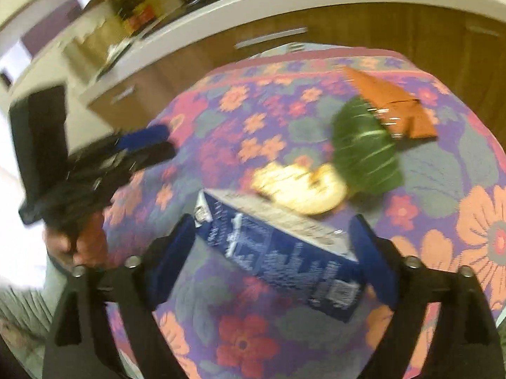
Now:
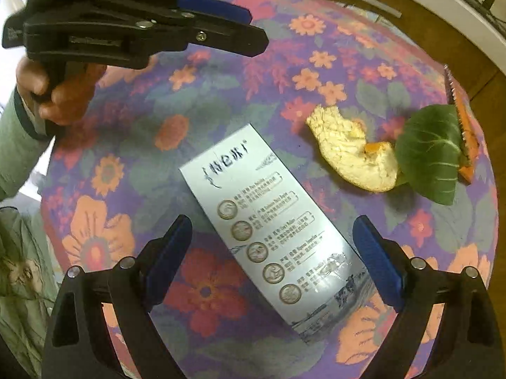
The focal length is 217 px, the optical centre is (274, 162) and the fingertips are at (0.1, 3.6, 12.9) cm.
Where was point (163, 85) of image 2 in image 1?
[155, 208]
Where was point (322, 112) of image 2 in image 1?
[263, 172]
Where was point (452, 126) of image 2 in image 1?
[362, 116]
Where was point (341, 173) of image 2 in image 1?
[299, 210]
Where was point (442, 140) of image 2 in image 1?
[358, 137]
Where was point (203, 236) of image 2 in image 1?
[224, 305]
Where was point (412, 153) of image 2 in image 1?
[346, 161]
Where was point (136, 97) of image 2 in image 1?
[141, 225]
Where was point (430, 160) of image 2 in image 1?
[358, 160]
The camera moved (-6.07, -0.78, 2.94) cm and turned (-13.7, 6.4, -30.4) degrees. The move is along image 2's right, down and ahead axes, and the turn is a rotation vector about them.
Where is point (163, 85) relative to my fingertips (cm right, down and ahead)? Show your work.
In image 1: (155, 208)
Lens distortion: too large to triangulate
Depth ≈ 19.8 cm
Right of the camera ≈ -11.7 cm
Down from the camera ≈ -8.1 cm
From the fingertips = (right, down, depth) - fingertips = (-11.7, -8.1, 19.8) - (0.1, 3.6, 12.9) = (-11.8, -11.7, 6.9) cm
Is that point where the fingertips would close? no
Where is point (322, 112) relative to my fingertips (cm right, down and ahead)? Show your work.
In image 1: (263, 172)
Lens distortion: small
Corrected for the turn = (263, 172) rotated by (13.7, -6.4, 30.4) degrees = (249, 108)
Disparity in x = 249 - 322 = -73 px
Pixels from centre = 249 - 274 = -25 px
Depth = (focal length * move right - pixels from centre * move ahead) / disparity = (217 * (-6.07) - (-25) * 2.94) / (-73) = (-1317.19 - (-73.5)) / (-73) = -1243.69 / (-73) = 17.0 cm
Right of the camera ≈ 3.9 cm
Down from the camera ≈ -4.1 cm
From the fingertips = (right, down, depth) - fingertips = (3.9, -4.1, 17.0) - (0.1, 3.6, 12.9) = (3.8, -7.7, 4.1) cm
Is that point where the fingertips would close? no
